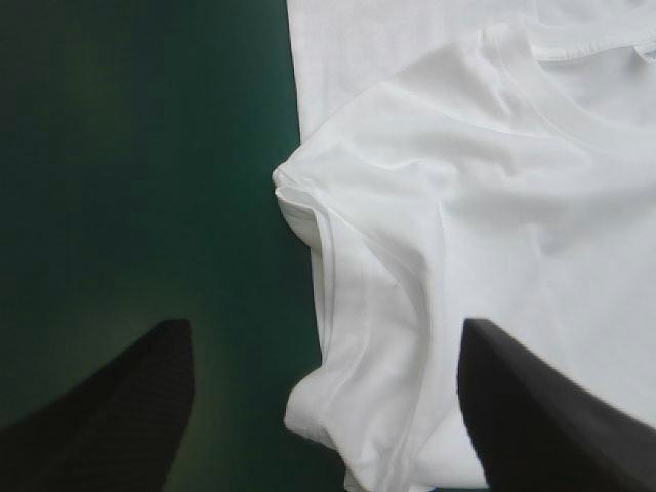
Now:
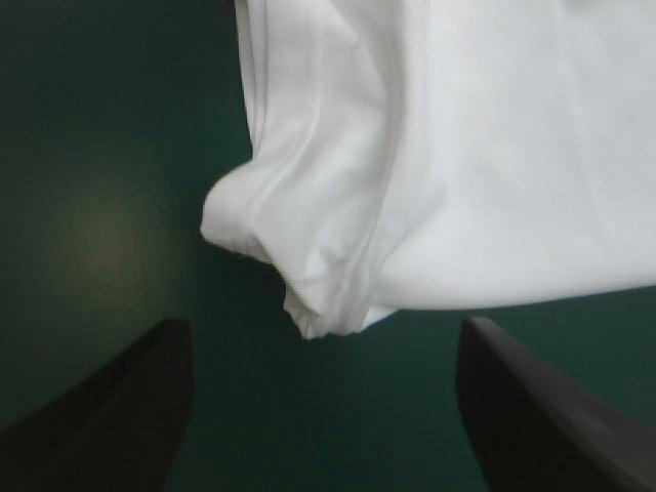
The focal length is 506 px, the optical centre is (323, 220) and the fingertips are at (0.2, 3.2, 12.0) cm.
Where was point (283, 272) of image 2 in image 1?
[345, 457]
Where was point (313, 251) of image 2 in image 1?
[366, 441]
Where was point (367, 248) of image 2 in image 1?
[406, 440]
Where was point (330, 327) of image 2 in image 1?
out of view
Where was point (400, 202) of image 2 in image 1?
[429, 404]
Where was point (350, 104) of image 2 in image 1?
[391, 326]
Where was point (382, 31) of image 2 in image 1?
[413, 276]
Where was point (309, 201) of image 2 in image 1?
[363, 401]
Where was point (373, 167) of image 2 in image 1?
[409, 374]
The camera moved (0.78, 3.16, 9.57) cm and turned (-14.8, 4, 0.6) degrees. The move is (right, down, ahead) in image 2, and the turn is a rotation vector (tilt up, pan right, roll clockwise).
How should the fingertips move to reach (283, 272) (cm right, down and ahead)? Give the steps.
In image 1: (345, 457)
Lens distortion: small
With the camera's turn undone = (345, 457) rotated by (14.8, -4, -0.6) degrees = (311, 312)
Disparity in y = 312 - 272 = 40 px
Pixels from centre = 312 - 220 = 92 px
Depth = (focal length * move down - pixels from centre * move ahead) / disparity = (506 * 3.16 - 92 * 9.57) / 40 = (1598.96 - 880.44) / 40 = 718.52 / 40 = 18.0 cm
Right of the camera = (x - centre x) * depth / focal length = (283 - 323) * 18.0 / 506 = -1.4 cm
Down from the camera = (y - centre y) * depth / focal length = (272 - 220) * 18.0 / 506 = 1.8 cm
From the fingertips = (right, down, depth) - fingertips = (-1.4, 1.8, 18.0) - (0.2, 3.2, 12.0) = (-1.6, -1.4, 6.0) cm
Between the fingers? no
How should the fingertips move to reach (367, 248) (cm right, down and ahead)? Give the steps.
In image 1: (406, 440)
Lens distortion: small
With the camera's turn undone = (406, 440) rotated by (14.8, -4, -0.6) degrees = (367, 296)
Disparity in y = 296 - 248 = 48 px
Pixels from centre = 296 - 220 = 76 px
Depth = (focal length * move down - pixels from centre * move ahead) / disparity = (506 * 3.16 - 76 * 9.57) / 48 = (1598.96 - 727.32) / 48 = 871.64 / 48 = 18.2 cm
Right of the camera = (x - centre x) * depth / focal length = (367 - 323) * 18.2 / 506 = 1.6 cm
Down from the camera = (y - centre y) * depth / focal length = (248 - 220) * 18.2 / 506 = 1.0 cm
From the fingertips = (right, down, depth) - fingertips = (1.6, 1.0, 18.2) - (0.2, 3.2, 12.0) = (1.4, -2.2, 6.2) cm
Between the fingers? no
